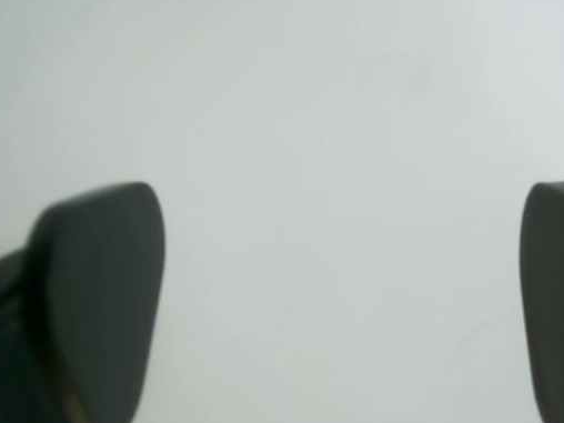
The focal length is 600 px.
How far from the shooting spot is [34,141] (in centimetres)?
28.8

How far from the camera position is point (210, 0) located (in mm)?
319

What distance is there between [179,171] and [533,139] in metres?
0.151

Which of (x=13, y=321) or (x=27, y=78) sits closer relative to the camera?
(x=13, y=321)

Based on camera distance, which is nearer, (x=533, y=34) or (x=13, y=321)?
(x=13, y=321)

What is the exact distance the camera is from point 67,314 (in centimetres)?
8.1

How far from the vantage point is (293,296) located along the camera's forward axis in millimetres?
229

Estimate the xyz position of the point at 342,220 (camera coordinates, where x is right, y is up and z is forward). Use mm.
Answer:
(25, -4, 243)

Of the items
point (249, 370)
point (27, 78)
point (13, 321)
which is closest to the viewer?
point (13, 321)

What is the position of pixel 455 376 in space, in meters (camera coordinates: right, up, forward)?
(0.061, -0.058, 0.202)

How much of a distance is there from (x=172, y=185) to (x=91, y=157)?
41 millimetres

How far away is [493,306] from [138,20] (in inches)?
8.77

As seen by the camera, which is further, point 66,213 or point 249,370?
point 249,370

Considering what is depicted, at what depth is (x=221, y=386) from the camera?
0.708ft

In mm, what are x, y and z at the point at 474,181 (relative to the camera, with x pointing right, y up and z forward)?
(80, 12, 242)

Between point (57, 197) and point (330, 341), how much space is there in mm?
135

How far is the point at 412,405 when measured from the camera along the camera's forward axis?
20.0cm

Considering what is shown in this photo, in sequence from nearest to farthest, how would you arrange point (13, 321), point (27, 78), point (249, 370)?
point (13, 321) < point (249, 370) < point (27, 78)

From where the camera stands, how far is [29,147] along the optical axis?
0.941 feet

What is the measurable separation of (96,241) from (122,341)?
0.016 metres

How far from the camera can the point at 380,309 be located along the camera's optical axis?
0.722ft

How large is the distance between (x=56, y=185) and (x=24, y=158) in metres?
0.023

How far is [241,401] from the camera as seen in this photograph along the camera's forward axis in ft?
0.694
